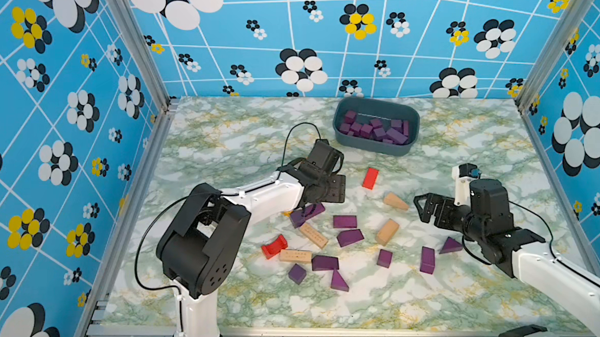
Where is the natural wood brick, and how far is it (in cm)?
(389, 229), 92.9 cm
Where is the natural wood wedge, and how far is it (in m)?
(391, 199), 0.977 m
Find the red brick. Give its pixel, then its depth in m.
(370, 176), 1.044 m
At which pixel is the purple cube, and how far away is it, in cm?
(385, 257), 88.0 cm
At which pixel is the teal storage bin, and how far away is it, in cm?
(379, 127), 112.3 cm
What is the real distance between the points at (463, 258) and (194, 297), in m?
0.648
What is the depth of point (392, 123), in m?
1.132
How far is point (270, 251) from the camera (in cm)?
89.3
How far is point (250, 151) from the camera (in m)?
1.108
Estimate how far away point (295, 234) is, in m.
0.941
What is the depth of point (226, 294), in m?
0.850
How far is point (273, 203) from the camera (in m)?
0.612
